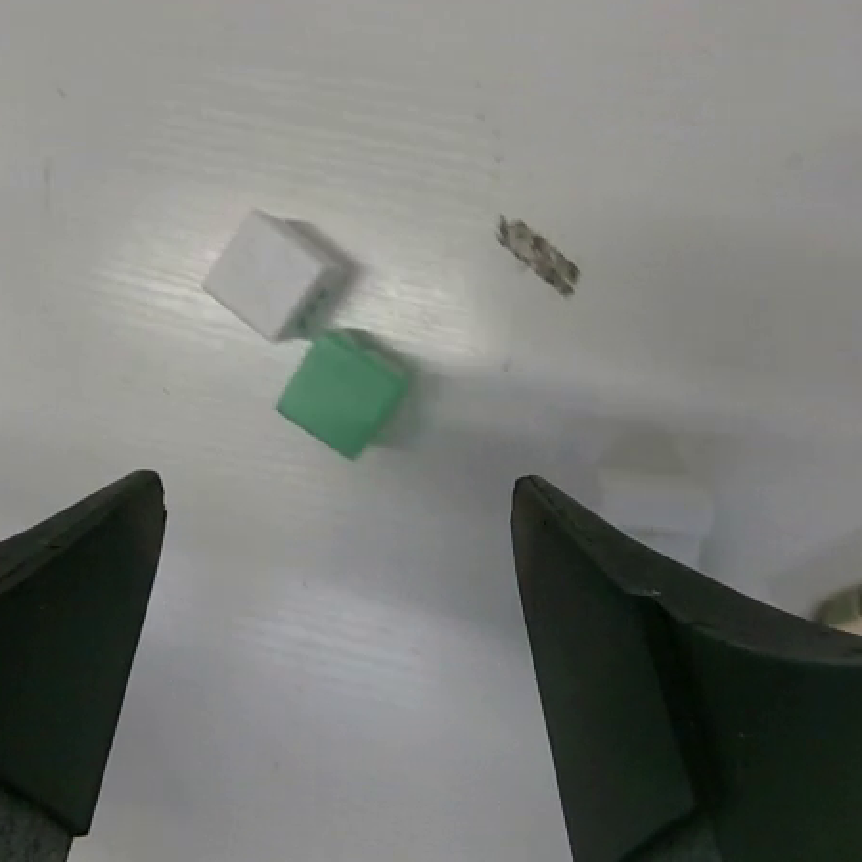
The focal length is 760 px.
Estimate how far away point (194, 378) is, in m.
0.27
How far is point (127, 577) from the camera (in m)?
0.13
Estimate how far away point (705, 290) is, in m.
0.23
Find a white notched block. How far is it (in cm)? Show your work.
Pixel: (272, 276)
Edges: (245, 322), (306, 235)
Size in pixels = sqrt((306 - 245)**2 + (322 - 235)**2) = 106 px
Real size ~ 3.2 cm
Distance from the camera = focal length * real size / size in pixels = 760 * 3.2 / 106 = 22.9 cm
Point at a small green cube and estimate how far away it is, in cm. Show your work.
Pixel: (343, 391)
Edges: (303, 362), (387, 418)
Size in pixels = sqrt((387 - 303)**2 + (418 - 362)**2) = 101 px
Real size ~ 3.0 cm
Distance from the camera = focal length * real size / size in pixels = 760 * 3.0 / 101 = 22.6 cm
